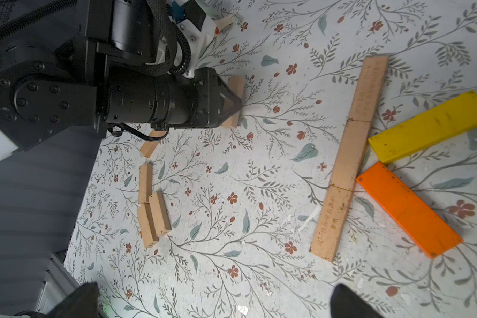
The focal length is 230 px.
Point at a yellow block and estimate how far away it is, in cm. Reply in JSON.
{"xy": [464, 113], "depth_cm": 21.7}
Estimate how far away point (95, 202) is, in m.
0.59
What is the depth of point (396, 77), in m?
0.27
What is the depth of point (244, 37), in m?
0.42
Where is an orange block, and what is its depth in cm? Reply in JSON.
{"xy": [401, 203], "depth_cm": 22.8}
